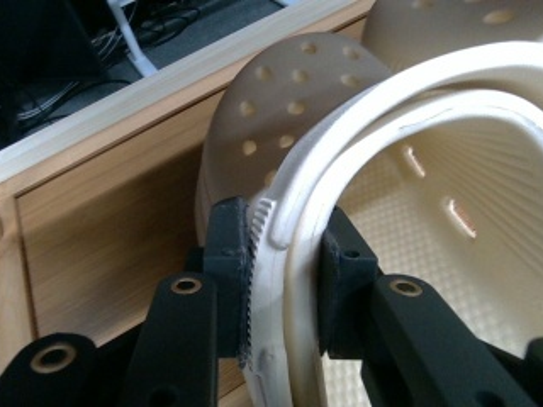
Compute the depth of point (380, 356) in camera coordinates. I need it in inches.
2.9 inches

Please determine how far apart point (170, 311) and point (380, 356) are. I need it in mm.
42 millimeters

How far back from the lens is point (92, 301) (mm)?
187 millimeters

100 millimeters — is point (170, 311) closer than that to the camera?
yes

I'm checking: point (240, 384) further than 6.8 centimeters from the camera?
yes

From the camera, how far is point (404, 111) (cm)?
9.4 centimeters

